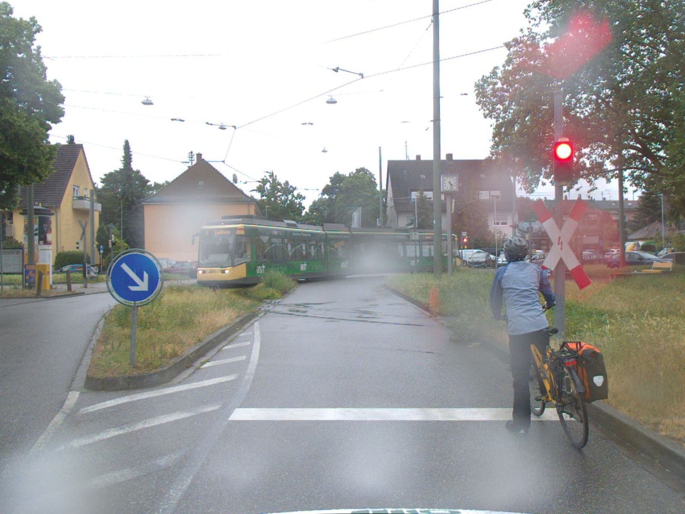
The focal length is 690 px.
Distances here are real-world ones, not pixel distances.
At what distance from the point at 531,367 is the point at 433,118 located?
21136 mm

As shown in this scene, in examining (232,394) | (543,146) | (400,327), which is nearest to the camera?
(232,394)

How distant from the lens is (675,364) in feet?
22.6

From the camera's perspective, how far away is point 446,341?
38.6ft

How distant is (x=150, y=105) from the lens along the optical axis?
35778 mm

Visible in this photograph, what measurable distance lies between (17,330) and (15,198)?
1002 inches

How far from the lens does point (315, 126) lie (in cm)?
2415

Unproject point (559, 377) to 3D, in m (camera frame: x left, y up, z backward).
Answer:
(-1.70, -0.90, -5.37)

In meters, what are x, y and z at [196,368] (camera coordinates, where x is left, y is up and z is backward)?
(1.91, -1.40, -9.18)

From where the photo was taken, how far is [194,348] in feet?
33.5

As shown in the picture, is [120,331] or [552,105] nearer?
[120,331]

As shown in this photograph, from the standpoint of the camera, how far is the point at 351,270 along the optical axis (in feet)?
152

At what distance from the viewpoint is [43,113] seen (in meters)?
30.6

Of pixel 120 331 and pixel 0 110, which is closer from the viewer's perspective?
pixel 120 331

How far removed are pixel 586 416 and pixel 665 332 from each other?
4.24 metres

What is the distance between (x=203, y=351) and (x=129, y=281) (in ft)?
7.31

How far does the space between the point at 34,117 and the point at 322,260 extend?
18124 mm

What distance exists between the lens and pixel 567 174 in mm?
37194

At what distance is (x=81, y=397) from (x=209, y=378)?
1.50 metres

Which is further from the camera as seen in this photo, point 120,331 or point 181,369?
point 120,331

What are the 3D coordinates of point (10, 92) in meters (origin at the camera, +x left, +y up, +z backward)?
(13.66, 6.47, -29.04)

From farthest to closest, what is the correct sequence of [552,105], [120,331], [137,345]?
1. [552,105]
2. [120,331]
3. [137,345]

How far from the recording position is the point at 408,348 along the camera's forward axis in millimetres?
11281
